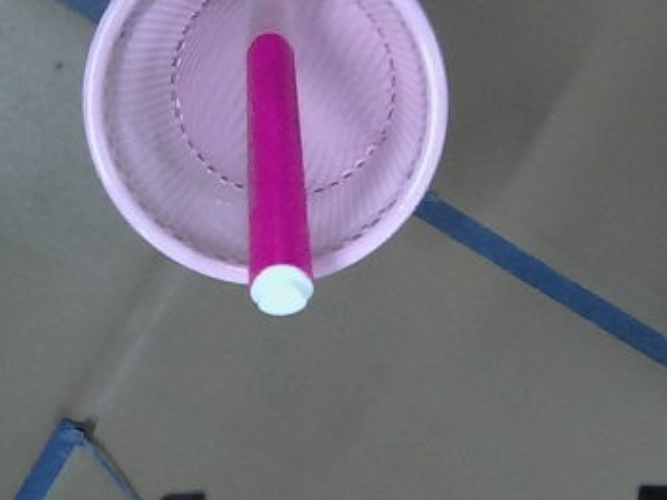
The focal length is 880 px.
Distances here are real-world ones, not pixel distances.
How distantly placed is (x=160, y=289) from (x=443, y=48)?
5.37 inches

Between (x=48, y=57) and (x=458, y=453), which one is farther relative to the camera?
(x=458, y=453)

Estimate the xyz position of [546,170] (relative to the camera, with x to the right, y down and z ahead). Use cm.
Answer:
(7.8, -2.9, 32.2)

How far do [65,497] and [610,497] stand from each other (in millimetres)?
214

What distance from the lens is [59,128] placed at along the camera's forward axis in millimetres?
316

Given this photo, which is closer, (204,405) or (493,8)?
(493,8)

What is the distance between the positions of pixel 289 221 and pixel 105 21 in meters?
0.07

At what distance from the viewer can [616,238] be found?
0.33 meters

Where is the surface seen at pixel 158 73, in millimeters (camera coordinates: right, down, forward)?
(-55, -56, 277)

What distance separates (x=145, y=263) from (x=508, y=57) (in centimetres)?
15.2

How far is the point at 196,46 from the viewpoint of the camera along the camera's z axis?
0.31m

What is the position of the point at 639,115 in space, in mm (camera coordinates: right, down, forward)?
(111, -49, 317)

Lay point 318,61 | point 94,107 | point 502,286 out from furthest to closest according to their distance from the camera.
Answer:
point 502,286 > point 318,61 > point 94,107

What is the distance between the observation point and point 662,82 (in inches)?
12.38

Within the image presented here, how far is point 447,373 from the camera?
1.118 ft

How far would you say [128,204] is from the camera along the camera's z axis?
228 millimetres

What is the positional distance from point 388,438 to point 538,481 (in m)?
0.06

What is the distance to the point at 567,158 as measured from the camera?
32.1cm

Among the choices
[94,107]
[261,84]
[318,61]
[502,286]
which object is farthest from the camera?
[502,286]

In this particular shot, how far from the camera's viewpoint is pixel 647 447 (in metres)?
0.35

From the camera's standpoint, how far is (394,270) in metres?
0.33

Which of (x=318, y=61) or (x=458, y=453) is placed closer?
(x=318, y=61)

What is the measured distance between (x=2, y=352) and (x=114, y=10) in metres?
0.17
